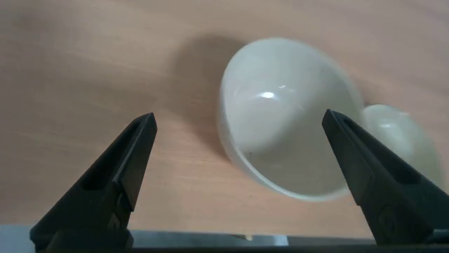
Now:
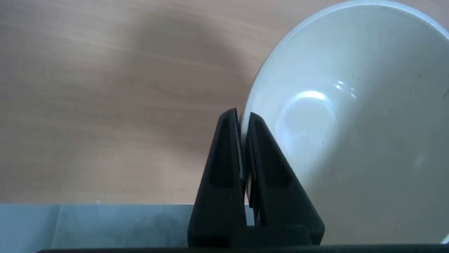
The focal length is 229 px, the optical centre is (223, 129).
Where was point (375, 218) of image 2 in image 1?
out of view
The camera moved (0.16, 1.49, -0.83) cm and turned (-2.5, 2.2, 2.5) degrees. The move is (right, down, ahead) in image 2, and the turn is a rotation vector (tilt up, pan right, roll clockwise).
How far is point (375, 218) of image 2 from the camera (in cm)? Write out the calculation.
In image 1: out of view, so can't triangulate
Estimated depth ≈ 15.3 cm
